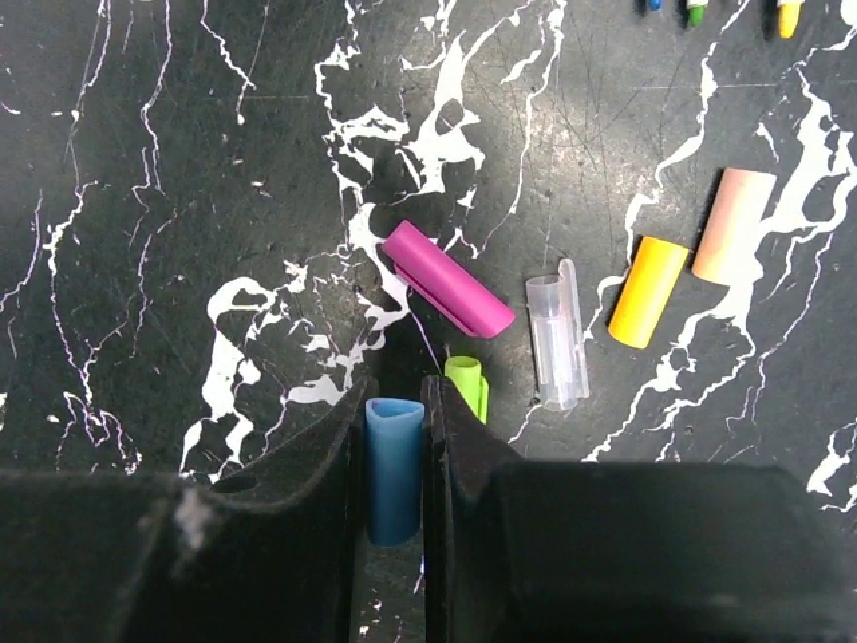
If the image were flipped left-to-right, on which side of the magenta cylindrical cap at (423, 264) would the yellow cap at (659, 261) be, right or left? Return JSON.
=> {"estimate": "left"}
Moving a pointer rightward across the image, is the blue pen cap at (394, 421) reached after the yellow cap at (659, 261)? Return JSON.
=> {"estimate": "no"}
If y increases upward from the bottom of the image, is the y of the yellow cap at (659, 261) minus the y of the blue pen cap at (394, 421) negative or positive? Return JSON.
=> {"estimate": "positive"}
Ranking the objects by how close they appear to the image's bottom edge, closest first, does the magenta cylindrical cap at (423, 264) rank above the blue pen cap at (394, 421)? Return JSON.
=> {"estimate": "no"}
